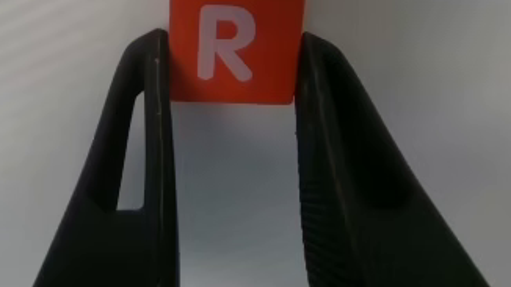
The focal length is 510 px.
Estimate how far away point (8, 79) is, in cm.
13.5
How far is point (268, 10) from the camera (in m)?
0.110
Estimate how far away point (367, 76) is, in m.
0.136
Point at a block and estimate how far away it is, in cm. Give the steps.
Position in the image: (237, 8)
Edge pixels: (170, 33), (300, 38)
Size in the image = √((300 - 170)² + (38 - 33)²) = 130 px
Actual size ≈ 2.9 cm
Depth = focal length × actual size / size in the image = 510 × 2.9 / 130 = 11.4 cm
